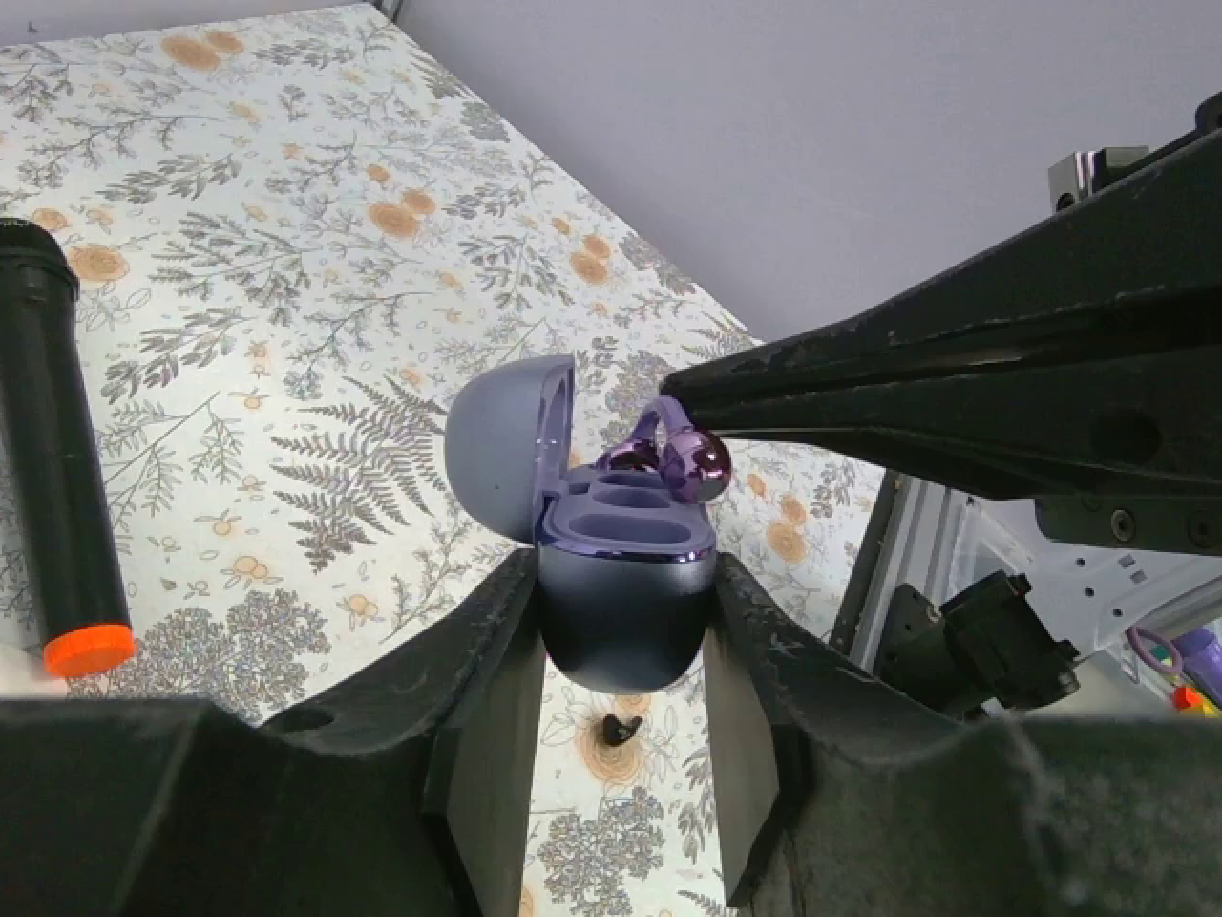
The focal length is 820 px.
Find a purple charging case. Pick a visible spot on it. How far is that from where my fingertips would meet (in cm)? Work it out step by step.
Where the fingertips would meet: pixel (621, 571), depth ≈ 14.9 cm
Purple charging case: pixel (621, 539), depth ≈ 12.4 cm
Forward = object depth − fingertip depth = 12.4 − 14.9 = -2.5 cm
Right of the fingertips ≈ 0.0 cm
Down from the fingertips ≈ -0.8 cm
Distance = √(forward² + right² + down²) = √((-2.5)² + 0.0² + (-0.8)²) = 2.6 cm
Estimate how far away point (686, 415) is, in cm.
15.2
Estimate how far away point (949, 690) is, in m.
0.58
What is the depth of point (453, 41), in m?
0.84
